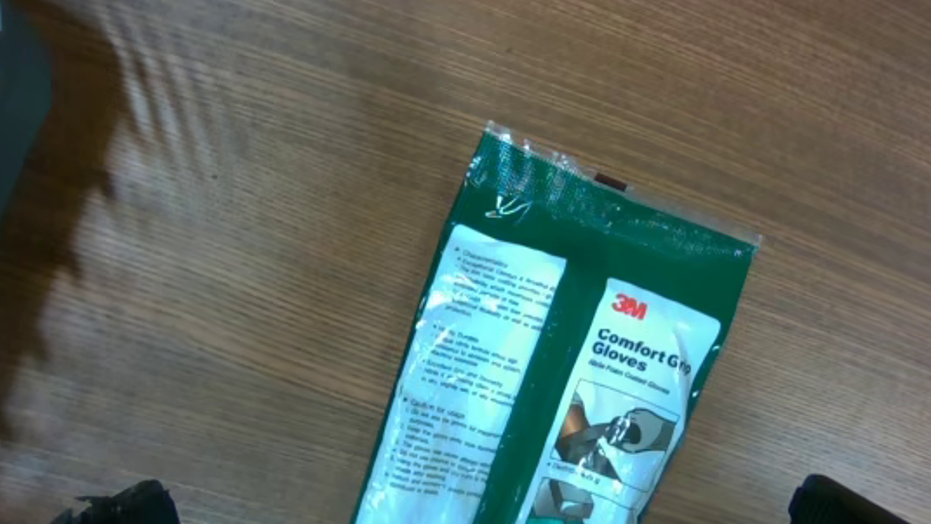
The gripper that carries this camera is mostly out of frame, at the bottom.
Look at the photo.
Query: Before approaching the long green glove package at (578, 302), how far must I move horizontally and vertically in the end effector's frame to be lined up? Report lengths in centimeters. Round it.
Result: Right: 4 centimeters, down: 3 centimeters.
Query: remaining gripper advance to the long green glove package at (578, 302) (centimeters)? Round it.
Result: 15 centimeters.
